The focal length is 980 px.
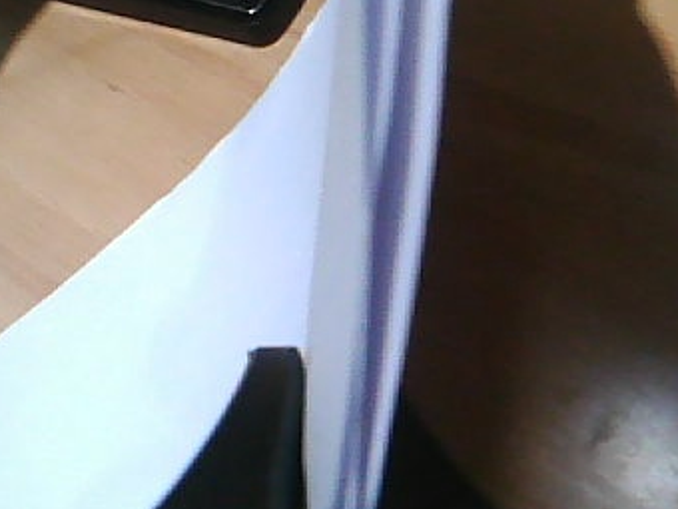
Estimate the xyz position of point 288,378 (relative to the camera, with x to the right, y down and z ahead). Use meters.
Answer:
(-0.005, 0.013, 0.106)

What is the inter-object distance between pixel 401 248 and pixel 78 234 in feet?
0.65

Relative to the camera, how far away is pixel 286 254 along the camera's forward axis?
0.829 ft

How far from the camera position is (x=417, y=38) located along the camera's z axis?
0.322ft

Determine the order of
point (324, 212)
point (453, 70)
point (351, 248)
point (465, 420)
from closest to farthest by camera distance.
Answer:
1. point (351, 248)
2. point (324, 212)
3. point (465, 420)
4. point (453, 70)

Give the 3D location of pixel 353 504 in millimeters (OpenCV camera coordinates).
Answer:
(1, 22, 88)

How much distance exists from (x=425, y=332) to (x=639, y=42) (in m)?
0.10

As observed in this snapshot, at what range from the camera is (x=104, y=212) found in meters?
0.28

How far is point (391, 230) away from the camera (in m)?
0.10

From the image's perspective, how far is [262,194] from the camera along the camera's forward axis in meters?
0.26

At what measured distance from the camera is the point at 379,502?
0.08m

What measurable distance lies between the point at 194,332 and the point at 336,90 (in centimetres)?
7.5

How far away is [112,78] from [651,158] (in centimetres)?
16.5

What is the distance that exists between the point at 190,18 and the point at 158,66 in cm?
1.9

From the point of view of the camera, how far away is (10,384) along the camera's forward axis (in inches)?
10.28

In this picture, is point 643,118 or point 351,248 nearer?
point 351,248

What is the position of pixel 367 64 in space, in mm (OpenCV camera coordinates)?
(3, -20, 103)

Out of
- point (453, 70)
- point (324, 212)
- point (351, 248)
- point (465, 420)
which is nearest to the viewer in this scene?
point (351, 248)

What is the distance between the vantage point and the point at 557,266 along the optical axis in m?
0.25

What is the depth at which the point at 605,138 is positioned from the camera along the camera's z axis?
26.4 centimetres

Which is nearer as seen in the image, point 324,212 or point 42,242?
point 324,212

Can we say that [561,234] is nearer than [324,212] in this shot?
No

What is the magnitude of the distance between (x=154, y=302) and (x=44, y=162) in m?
0.07
